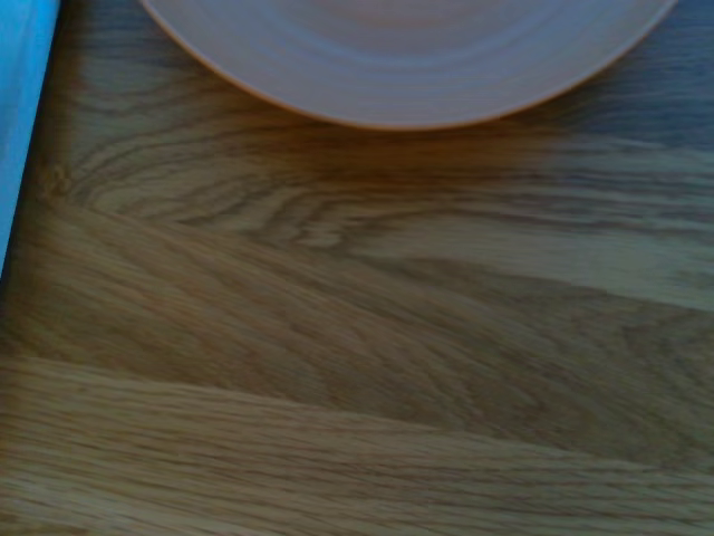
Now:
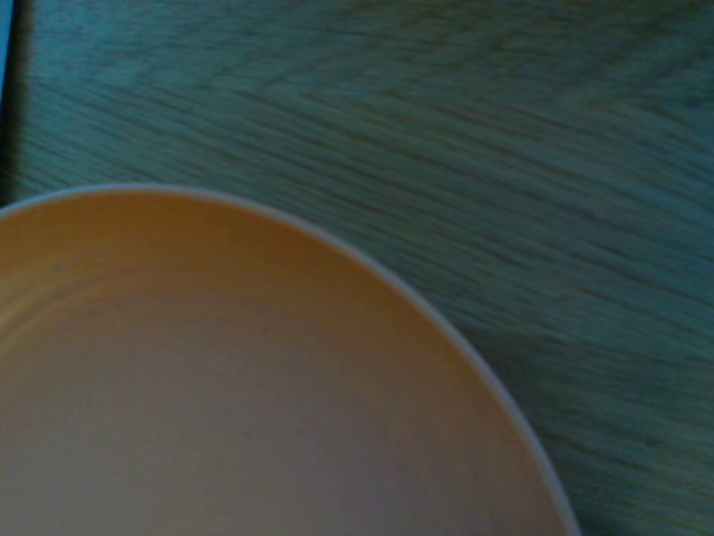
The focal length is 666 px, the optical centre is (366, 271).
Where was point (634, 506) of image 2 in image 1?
out of view
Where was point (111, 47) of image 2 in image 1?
out of view
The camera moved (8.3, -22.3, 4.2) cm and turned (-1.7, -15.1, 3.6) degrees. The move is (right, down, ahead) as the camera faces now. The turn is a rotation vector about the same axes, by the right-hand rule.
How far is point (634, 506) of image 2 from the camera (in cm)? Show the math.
In image 1: out of view, so can't triangulate
Depth ~ 14.2 cm
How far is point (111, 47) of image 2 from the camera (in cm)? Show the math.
In image 1: out of view, so can't triangulate
Depth ~ 17.9 cm
